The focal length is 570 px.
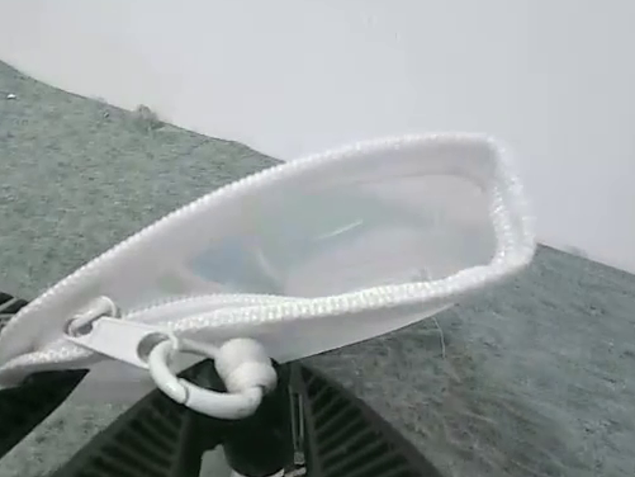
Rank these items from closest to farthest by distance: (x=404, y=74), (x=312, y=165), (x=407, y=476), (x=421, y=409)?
(x=407, y=476) < (x=312, y=165) < (x=421, y=409) < (x=404, y=74)

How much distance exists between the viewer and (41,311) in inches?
5.49

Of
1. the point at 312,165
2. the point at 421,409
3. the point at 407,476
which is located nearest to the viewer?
the point at 407,476

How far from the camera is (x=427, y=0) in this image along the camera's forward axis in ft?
1.321

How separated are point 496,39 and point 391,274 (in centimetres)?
31.7

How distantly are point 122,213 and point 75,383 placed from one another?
29.8 centimetres

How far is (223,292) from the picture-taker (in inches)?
5.64

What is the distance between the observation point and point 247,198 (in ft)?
0.428

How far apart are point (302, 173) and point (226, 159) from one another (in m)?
0.387

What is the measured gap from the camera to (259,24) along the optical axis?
1.517 ft

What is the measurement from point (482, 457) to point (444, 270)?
17.0 cm

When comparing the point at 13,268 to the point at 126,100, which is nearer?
the point at 13,268

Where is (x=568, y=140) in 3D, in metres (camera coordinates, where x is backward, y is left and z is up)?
(-0.423, -0.180, 0.070)

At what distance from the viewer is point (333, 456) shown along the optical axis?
0.323 ft

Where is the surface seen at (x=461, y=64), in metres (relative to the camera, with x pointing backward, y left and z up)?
(-0.419, -0.103, 0.125)

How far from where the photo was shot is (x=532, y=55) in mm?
398

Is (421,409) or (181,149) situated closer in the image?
(421,409)

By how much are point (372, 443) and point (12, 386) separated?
10.1 centimetres

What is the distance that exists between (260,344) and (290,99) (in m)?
0.384

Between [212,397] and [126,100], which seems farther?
[126,100]

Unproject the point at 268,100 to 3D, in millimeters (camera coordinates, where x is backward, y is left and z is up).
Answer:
(-498, 43, 119)

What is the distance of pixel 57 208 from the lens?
16.89 inches

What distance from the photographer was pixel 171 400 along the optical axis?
0.370ft
